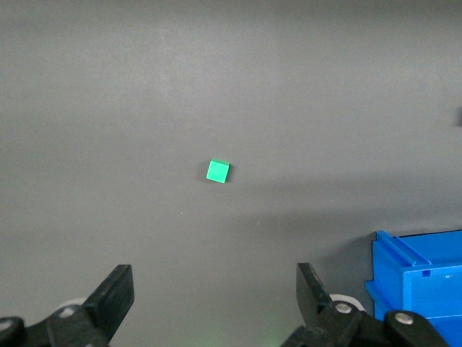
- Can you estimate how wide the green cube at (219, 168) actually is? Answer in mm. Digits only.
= 35
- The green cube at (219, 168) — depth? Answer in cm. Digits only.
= 52.9
